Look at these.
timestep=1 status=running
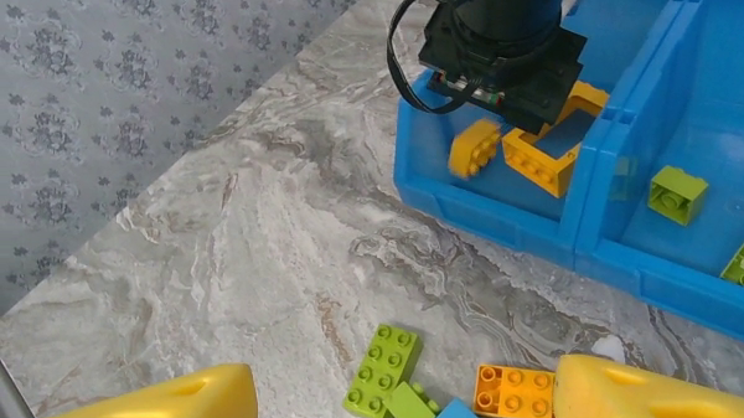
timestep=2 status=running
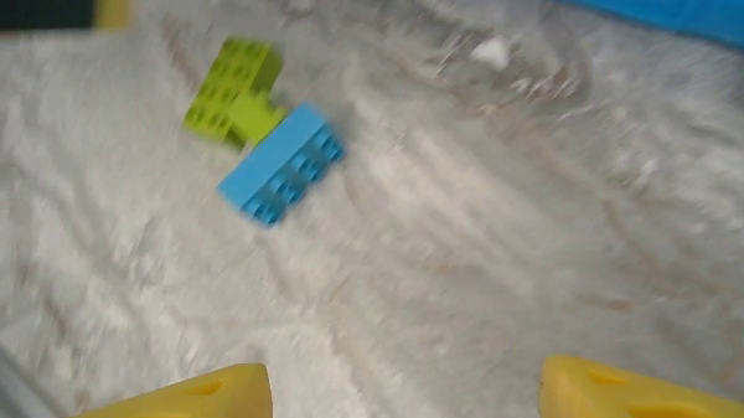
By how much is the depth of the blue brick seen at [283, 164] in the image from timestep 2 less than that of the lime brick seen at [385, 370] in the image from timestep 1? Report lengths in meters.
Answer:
0.091m
